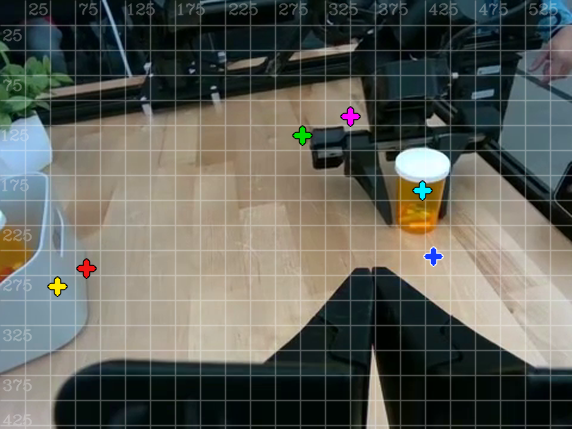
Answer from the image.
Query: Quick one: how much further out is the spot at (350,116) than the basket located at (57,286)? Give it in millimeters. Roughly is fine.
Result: 263
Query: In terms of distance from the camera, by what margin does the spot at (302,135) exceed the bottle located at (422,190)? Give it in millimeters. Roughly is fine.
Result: 200
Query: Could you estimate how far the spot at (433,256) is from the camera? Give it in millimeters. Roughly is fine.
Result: 320
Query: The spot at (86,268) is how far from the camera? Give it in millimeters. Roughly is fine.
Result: 362
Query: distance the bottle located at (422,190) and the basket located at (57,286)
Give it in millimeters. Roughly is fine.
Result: 282
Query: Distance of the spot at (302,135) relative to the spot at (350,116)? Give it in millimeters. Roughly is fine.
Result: 84
